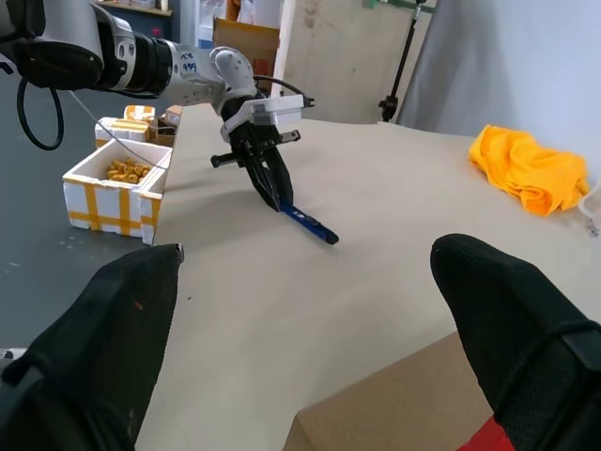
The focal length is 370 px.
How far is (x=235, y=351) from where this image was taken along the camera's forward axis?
0.872 ft

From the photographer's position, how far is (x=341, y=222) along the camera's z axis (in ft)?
1.438

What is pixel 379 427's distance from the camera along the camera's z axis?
0.172 metres

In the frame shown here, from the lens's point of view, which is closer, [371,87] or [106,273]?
[106,273]

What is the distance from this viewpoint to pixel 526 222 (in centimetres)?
53.3

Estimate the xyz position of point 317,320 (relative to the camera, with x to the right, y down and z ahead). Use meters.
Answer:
(0.021, 0.080, 0.303)

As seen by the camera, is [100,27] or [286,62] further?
[286,62]

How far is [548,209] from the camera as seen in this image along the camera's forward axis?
572 millimetres

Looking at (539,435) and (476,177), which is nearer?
(539,435)

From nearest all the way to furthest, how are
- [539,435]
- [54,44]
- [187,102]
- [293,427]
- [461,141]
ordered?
[539,435], [293,427], [54,44], [187,102], [461,141]

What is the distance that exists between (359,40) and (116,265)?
1.085m

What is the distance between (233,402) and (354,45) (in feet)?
3.309

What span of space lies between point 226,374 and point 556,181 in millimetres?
617

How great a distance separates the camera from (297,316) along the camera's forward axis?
30.5cm

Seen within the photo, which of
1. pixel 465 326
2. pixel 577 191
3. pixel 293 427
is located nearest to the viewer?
pixel 465 326

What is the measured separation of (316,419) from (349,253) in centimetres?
23.1

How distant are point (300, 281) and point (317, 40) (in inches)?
33.60

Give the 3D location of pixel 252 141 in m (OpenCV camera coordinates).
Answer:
(-0.045, -0.092, 0.413)

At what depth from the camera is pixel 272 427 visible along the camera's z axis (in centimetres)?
22.2

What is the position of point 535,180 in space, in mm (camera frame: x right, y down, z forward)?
(407, -71, 610)

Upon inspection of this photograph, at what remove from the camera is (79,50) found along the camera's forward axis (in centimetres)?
28.7

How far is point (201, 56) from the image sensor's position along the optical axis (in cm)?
40.7

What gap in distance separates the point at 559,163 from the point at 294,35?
0.697 metres
